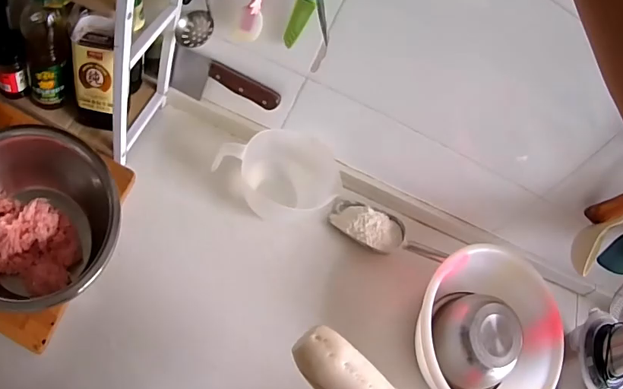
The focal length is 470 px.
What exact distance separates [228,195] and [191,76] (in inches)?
8.02

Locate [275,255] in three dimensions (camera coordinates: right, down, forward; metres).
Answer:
(-0.056, 0.095, 0.728)

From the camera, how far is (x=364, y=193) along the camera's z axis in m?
0.83

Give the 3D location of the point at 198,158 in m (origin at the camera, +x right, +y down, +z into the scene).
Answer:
(-0.185, -0.058, 0.752)

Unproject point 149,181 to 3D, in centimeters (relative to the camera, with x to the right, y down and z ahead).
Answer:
(-25.4, -1.8, 70.5)

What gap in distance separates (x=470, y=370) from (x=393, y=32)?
0.55 metres

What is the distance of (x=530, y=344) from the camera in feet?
2.51

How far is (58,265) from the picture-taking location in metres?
0.56

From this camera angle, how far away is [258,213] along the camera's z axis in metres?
0.73

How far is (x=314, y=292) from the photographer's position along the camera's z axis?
727 mm

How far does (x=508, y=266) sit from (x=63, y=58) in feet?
2.69

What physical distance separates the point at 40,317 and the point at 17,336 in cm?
4.4

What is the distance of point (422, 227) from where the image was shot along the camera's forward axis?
85.7 centimetres

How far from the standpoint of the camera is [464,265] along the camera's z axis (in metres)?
0.74

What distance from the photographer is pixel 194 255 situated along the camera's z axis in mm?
680

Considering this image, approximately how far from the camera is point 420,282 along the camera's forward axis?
76.7 centimetres
